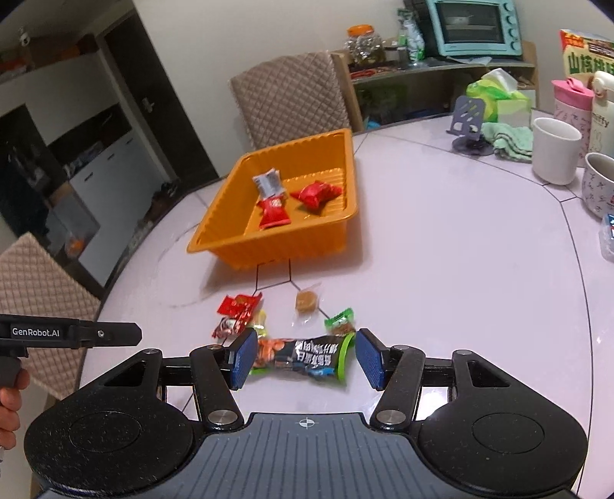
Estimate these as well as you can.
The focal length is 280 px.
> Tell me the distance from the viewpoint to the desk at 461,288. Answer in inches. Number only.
10.2
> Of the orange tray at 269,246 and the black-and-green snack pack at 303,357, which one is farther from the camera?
orange tray
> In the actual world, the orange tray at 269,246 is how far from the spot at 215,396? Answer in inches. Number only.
11.1
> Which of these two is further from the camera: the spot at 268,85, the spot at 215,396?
spot at 268,85
